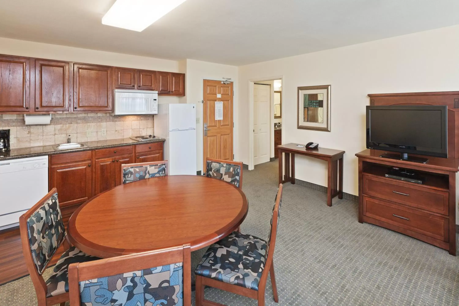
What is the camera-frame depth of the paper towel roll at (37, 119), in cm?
354.1
